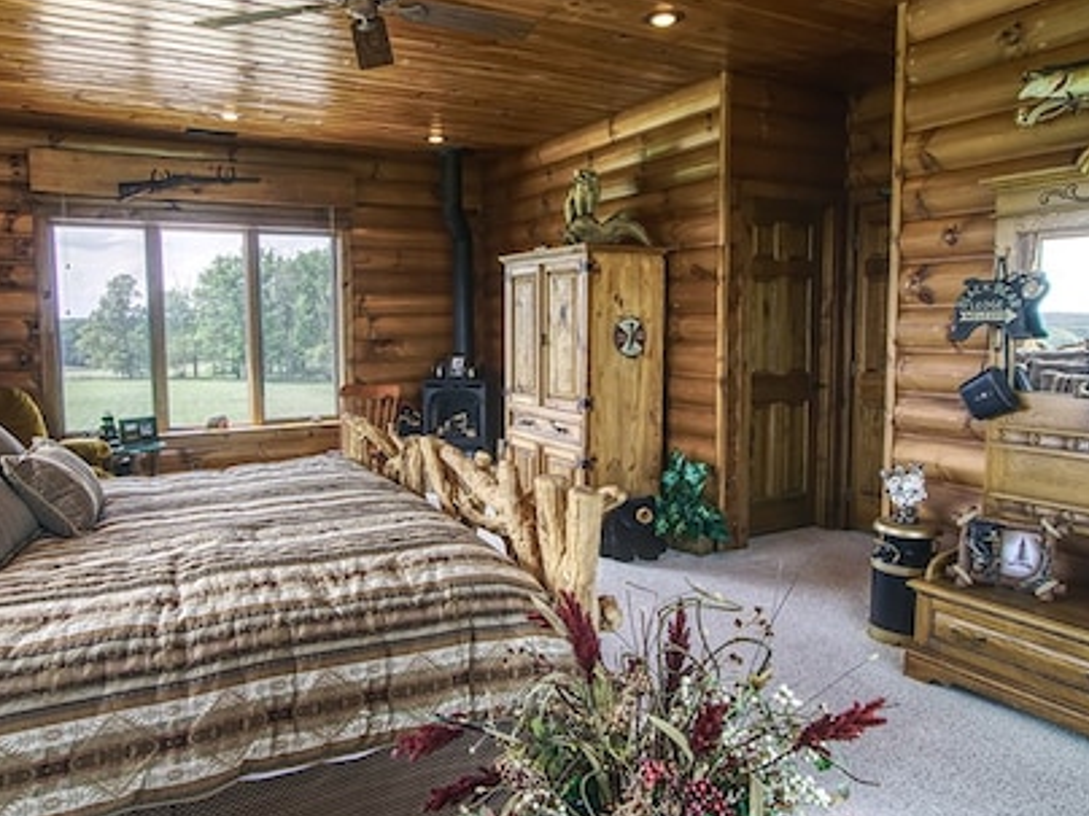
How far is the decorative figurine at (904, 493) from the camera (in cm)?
343.4
